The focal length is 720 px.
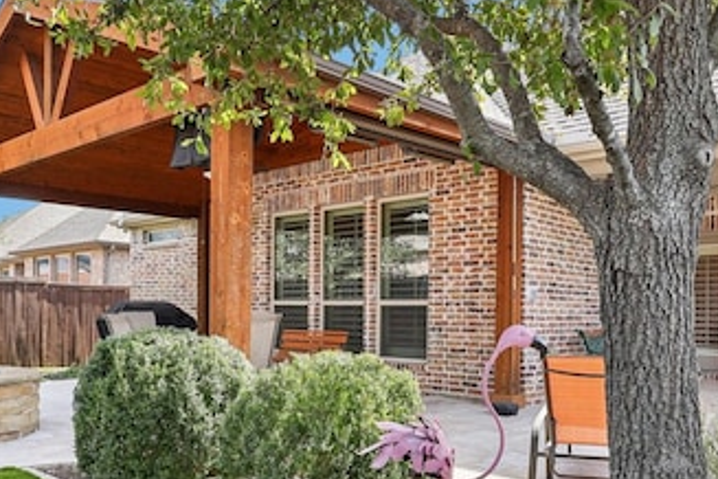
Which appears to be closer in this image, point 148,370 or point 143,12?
point 143,12

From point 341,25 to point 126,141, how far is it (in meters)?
5.18

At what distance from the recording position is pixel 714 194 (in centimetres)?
1044

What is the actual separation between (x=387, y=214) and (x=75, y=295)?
29.6ft

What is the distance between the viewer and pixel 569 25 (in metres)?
1.79

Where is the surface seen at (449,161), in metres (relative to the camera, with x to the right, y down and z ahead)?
(1.03, -0.90, 8.42)

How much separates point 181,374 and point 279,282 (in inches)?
281

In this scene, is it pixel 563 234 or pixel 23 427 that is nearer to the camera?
pixel 23 427

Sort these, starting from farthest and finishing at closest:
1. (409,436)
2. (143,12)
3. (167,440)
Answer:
(167,440), (143,12), (409,436)

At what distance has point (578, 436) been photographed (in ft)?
14.4

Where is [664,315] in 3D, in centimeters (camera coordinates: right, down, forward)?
(82, 20, 197)

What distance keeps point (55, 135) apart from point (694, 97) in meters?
6.36

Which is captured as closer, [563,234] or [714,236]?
[563,234]

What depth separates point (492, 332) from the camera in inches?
331

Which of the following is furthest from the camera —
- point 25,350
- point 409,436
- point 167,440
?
point 25,350

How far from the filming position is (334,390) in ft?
11.1

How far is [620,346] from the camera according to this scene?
2.00 metres

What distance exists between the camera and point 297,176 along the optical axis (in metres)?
10.9

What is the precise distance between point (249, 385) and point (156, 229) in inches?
448

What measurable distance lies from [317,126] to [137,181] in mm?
7144

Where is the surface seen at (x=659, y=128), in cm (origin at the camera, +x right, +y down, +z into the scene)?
(83, -31, 205)

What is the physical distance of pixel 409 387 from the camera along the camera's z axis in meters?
3.55

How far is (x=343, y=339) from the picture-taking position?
9941 millimetres
